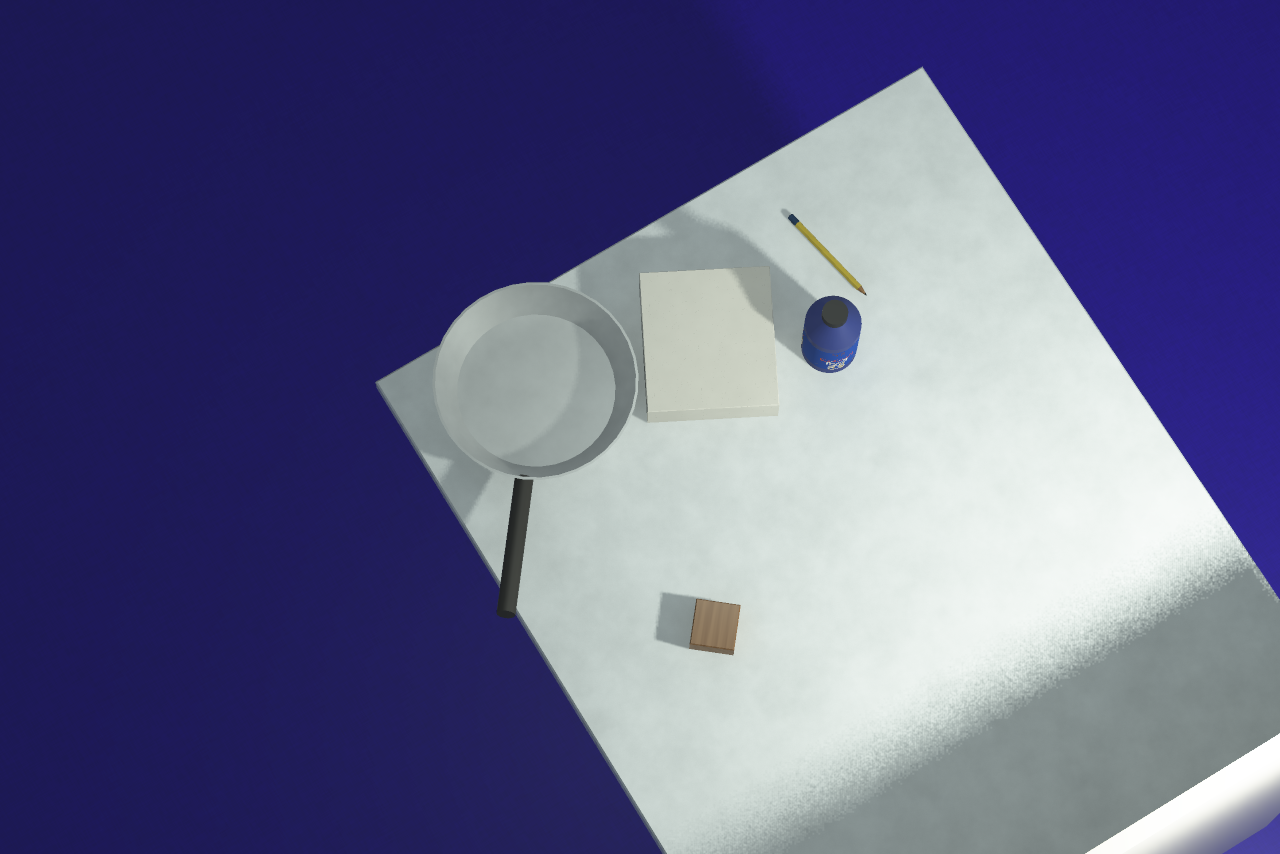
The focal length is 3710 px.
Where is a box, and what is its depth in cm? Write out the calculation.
Pixel: (708, 344)
Edges: (704, 269), (713, 418)
Span in pixels = sqrt((713 - 704)^2 + (418 - 269)^2) = 149 px
Real span: about 17.9 cm
Depth = focal length * real span / span in pixels = 3710 * 17.9 / 149 = 445.7 cm
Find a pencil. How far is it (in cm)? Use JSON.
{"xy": [826, 253], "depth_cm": 439.8}
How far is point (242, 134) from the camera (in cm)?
521.9
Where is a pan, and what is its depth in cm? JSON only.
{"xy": [533, 393], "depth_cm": 435.4}
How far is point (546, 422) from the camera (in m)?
4.34
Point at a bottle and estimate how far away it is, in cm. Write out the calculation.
Pixel: (831, 334)
Edges: (803, 329), (858, 338)
Span in pixels = sqrt((858 - 803)^2 + (338 - 329)^2) = 56 px
Real span: about 6.4 cm
Depth = focal length * real span / span in pixels = 3710 * 6.4 / 56 = 424.0 cm
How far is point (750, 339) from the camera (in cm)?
432.8
